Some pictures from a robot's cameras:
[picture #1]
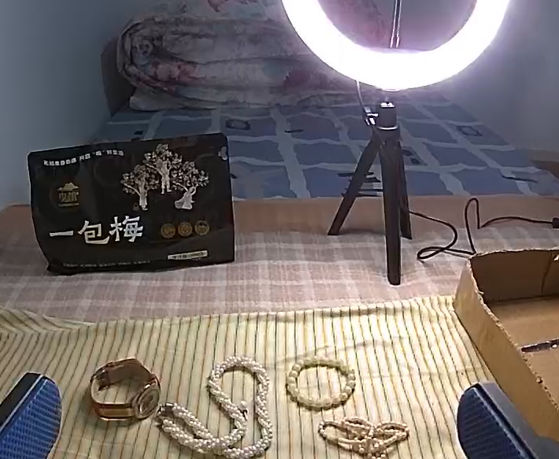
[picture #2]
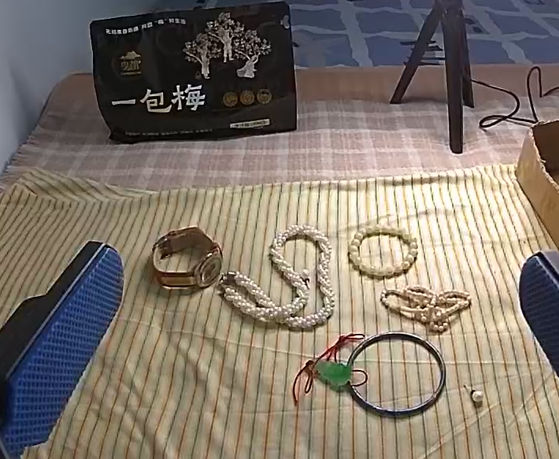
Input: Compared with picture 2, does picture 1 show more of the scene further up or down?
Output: up
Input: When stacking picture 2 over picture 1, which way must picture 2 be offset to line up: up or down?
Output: down
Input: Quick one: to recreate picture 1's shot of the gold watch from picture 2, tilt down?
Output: no
